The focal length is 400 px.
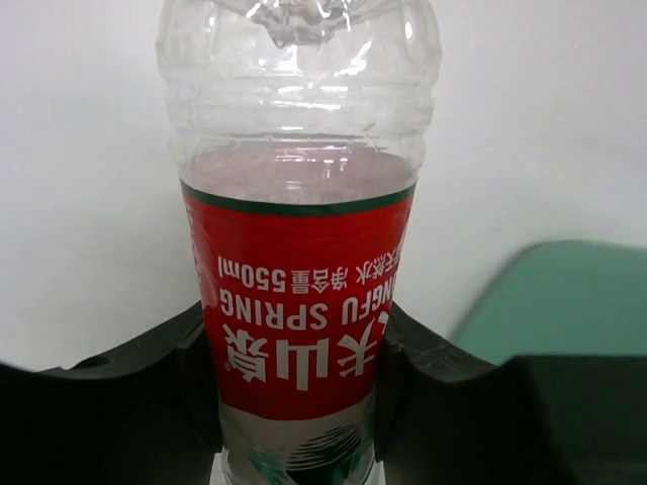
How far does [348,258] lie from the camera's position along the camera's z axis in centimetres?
7.9

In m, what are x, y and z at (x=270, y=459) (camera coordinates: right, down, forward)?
(-0.011, 0.054, 0.100)

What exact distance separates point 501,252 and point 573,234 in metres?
0.058

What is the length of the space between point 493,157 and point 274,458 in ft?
0.756

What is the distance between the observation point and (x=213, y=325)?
0.304ft

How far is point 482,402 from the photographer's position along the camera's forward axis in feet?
0.147

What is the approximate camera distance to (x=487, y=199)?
0.859 feet

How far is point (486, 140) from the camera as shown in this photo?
0.254m

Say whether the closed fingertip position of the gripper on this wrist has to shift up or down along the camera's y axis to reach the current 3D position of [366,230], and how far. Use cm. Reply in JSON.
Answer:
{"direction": "up", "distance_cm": 2.0}

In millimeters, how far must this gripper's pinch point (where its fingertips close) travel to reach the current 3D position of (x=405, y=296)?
133

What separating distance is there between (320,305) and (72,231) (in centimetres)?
19.6

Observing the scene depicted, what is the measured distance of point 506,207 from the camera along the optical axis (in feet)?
0.871

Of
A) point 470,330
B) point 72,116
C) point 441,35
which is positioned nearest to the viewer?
point 72,116

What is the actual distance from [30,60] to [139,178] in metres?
0.076

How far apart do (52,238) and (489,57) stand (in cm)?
27.9

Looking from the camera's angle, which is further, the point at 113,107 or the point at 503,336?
the point at 503,336

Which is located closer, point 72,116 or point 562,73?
point 72,116

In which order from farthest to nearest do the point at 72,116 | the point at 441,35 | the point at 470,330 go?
the point at 470,330, the point at 441,35, the point at 72,116

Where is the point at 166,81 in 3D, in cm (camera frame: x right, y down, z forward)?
(-7.9, -8.7, 20.7)

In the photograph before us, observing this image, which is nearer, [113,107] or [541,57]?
[113,107]

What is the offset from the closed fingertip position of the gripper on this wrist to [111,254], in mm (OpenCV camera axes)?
(-112, -12, 76)

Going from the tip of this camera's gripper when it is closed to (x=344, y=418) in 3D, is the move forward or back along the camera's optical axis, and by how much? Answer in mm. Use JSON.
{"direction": "back", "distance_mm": 52}

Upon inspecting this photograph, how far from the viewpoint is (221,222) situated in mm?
76

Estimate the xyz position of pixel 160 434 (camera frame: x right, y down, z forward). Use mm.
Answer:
(-28, 34, 70)

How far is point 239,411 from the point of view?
3.84 inches

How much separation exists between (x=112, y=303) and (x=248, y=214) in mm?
194

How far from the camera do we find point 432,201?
0.836ft
